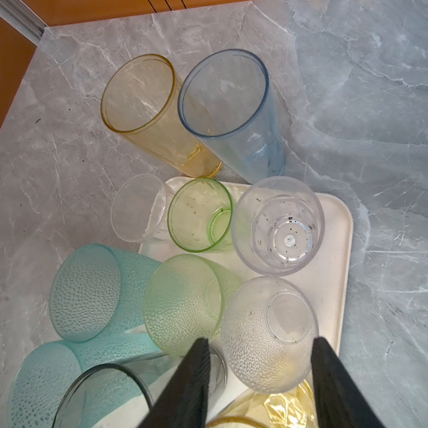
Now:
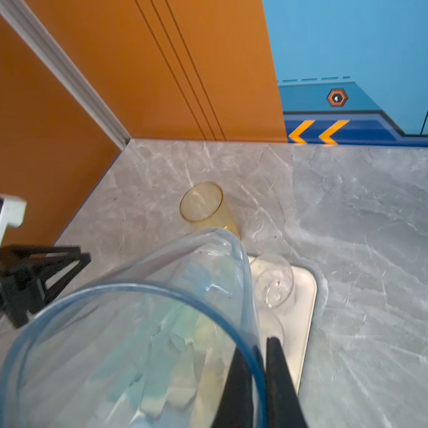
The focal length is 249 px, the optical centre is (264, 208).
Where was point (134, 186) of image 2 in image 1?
[60, 97]
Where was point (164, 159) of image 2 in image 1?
[97, 50]
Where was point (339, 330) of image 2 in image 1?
[392, 283]
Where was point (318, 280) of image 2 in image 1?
[353, 209]
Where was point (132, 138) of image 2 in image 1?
[47, 26]
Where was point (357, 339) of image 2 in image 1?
[423, 295]
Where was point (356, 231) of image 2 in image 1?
[410, 124]
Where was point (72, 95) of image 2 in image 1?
out of view
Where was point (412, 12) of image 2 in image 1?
out of view
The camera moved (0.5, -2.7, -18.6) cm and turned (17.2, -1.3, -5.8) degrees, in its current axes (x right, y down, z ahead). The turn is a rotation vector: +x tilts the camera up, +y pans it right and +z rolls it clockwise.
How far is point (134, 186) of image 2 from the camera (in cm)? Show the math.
Match in image 1: (60, 97)
Lens distortion: small, but non-square pixels can throw off triangulation
Estimated depth ≈ 73.4 cm
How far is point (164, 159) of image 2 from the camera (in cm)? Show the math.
Match in image 1: (97, 50)
Lens distortion: small, but non-square pixels can throw off triangulation
Estimated depth ≈ 76.9 cm
